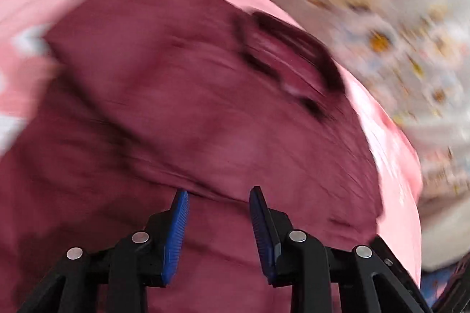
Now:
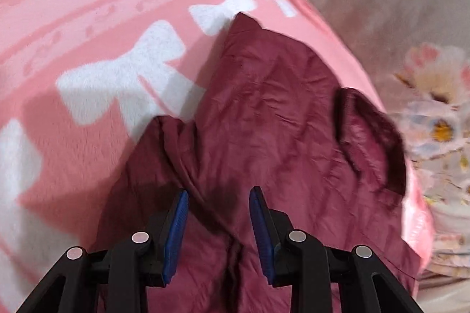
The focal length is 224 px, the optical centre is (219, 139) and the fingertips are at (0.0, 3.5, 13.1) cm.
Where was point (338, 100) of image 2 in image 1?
[237, 22]
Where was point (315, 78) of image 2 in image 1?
[212, 9]
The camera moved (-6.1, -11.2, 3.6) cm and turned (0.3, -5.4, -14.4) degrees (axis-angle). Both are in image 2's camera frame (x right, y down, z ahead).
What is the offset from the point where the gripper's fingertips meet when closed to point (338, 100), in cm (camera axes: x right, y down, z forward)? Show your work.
Same point in image 1: (237, 22)
Lens distortion: too large to triangulate
Estimated depth ≈ 27.2 cm
Right of the camera ≈ 16.2 cm
Down from the camera ≈ -5.2 cm
From the fingertips = (right, down, depth) − fingertips = (16.2, -5.2, 27.2) − (0.0, 3.5, 13.1) = (16.2, -8.7, 14.1) cm
Between the fingers? no
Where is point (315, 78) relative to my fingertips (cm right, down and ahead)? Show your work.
Same point in image 1: (212, 9)
Lens distortion: too large to triangulate
Estimated depth ≈ 25.6 cm
Right of the camera ≈ 12.1 cm
Down from the camera ≈ -7.6 cm
From the fingertips = (right, down, depth) − fingertips = (12.1, -7.6, 25.6) − (0.0, 3.5, 13.1) = (12.1, -11.1, 12.5) cm
Between the fingers? no
